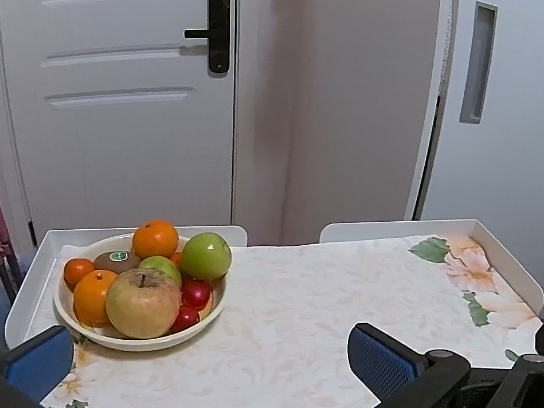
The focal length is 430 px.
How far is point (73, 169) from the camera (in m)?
1.407
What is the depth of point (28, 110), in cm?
128.3
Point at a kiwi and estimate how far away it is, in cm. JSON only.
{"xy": [118, 258], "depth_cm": 48.8}
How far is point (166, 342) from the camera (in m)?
0.397
